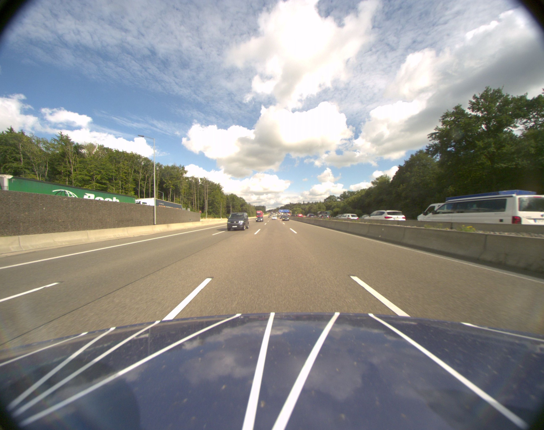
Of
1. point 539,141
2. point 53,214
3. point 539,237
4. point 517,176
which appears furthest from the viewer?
point 517,176

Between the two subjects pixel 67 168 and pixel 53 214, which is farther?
pixel 67 168

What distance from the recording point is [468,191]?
38811mm

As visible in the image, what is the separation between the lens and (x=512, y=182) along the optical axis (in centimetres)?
3220

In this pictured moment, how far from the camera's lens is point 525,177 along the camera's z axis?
34569 mm

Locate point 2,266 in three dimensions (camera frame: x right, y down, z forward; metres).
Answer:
(-10.51, 1.90, 7.41)

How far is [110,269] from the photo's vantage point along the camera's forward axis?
644 centimetres

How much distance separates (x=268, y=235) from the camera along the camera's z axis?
16.1 metres

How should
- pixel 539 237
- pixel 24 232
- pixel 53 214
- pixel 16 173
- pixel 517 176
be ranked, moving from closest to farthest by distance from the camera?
pixel 539 237 → pixel 24 232 → pixel 53 214 → pixel 517 176 → pixel 16 173

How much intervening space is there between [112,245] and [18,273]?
21.2ft

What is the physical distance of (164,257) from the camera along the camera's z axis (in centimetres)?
809

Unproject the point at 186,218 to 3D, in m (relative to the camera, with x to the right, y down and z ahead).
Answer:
(-17.53, 0.17, 38.49)

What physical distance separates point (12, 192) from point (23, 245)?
944cm

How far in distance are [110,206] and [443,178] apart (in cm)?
5781

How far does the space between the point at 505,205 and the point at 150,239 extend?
2065cm

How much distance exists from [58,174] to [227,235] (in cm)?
10045

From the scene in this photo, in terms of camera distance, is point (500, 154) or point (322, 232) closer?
point (322, 232)

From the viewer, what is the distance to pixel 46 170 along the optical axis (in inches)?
2530

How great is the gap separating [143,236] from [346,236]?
1803 cm

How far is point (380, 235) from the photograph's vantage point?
11.2 meters

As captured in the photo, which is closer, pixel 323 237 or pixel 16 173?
pixel 323 237

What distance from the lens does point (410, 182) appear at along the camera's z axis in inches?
2306

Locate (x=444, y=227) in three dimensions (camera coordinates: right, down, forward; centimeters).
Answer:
(765, 47, 850)
